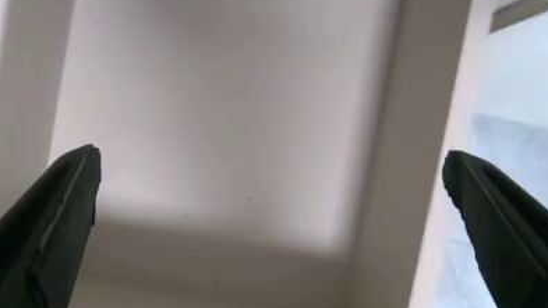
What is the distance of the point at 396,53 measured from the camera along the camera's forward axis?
0.47 metres

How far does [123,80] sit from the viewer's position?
43.6 centimetres

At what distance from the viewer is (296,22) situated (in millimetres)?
456

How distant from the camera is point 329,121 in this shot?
470 millimetres

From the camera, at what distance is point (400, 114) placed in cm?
43.0

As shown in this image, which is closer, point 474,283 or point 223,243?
point 223,243

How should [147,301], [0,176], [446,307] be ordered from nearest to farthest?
[0,176] < [147,301] < [446,307]

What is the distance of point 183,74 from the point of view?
17.50 inches

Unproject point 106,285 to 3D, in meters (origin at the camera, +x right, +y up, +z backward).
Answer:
(-0.168, -0.131, -0.443)

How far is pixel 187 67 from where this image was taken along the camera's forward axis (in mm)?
445

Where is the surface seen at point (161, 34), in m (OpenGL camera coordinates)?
(-0.109, 0.115, -0.438)

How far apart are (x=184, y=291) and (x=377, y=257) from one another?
19.6 cm

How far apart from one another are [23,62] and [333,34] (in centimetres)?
28.3

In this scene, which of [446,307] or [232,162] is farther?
[446,307]

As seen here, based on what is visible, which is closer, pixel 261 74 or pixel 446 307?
pixel 261 74

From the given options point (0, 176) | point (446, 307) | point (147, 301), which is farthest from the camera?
point (446, 307)

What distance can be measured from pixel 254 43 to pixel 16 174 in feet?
0.80

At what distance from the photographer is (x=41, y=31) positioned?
0.35m

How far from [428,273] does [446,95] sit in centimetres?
13.5

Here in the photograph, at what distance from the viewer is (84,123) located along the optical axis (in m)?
0.43

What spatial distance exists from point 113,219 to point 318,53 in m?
0.26

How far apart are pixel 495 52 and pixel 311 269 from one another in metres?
0.28

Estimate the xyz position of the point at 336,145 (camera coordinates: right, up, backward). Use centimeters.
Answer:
(6.3, 0.8, -47.3)
